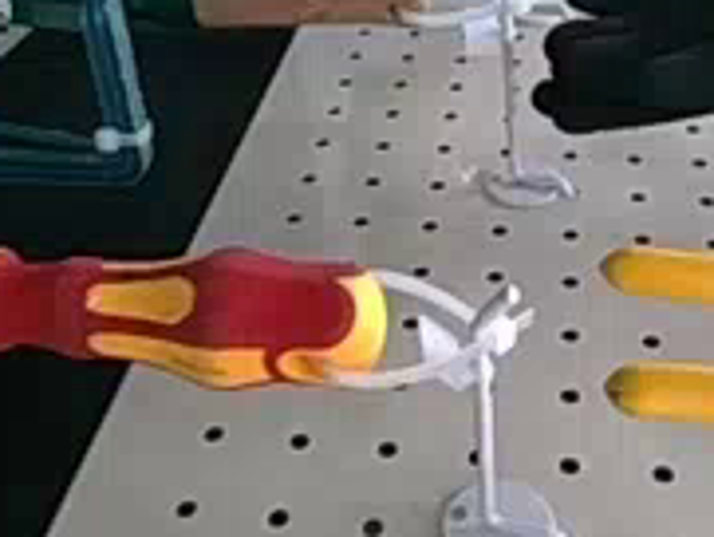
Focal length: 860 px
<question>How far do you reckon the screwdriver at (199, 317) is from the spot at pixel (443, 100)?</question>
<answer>Around 279 mm.</answer>
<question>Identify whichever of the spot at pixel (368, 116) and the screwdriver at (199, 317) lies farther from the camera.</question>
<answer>The spot at pixel (368, 116).</answer>
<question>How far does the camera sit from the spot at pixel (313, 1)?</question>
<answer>Around 330 mm.</answer>
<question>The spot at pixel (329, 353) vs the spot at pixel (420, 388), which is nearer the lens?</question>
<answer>The spot at pixel (329, 353).</answer>
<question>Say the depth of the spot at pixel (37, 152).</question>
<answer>Around 334 mm.</answer>
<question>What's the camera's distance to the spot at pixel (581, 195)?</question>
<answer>Around 370 mm.</answer>
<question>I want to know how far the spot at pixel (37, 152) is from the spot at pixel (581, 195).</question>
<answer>Around 221 mm.</answer>
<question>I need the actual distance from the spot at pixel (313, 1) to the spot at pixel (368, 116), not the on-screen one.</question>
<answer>Around 107 mm.</answer>
